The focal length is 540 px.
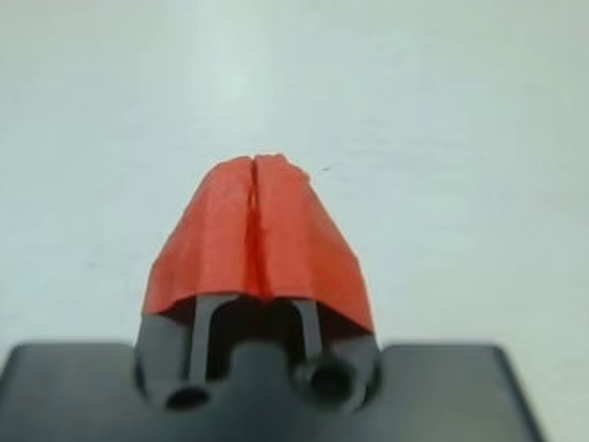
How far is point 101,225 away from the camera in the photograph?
25.3 cm

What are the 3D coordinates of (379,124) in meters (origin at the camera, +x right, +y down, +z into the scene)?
(0.050, -0.057, 0.325)

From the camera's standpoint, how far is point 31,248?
0.786 feet

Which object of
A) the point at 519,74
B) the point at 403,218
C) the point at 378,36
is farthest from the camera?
the point at 378,36

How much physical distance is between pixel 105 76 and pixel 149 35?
4.80 inches

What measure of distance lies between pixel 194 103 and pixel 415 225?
20.3 centimetres

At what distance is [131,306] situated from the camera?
0.671 ft

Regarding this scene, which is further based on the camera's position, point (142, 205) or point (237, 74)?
point (237, 74)

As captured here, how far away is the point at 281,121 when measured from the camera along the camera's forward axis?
0.338 metres

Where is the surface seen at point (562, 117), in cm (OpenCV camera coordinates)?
(15.1, -5.9, 31.7)

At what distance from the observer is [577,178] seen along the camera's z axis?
26.2 cm

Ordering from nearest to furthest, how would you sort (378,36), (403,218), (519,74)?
(403,218) < (519,74) < (378,36)

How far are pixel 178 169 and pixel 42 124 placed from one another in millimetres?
137

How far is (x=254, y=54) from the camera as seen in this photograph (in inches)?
17.97

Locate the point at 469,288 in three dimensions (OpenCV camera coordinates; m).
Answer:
(0.064, 0.025, 0.204)

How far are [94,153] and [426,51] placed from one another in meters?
0.266

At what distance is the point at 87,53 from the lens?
0.502 m

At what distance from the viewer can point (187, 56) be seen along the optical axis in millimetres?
465

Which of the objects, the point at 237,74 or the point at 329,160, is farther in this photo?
the point at 237,74

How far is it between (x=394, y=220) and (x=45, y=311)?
15.1cm

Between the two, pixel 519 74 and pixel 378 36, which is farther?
pixel 378 36

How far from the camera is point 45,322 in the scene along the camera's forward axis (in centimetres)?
19.9

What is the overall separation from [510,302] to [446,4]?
1.414 ft
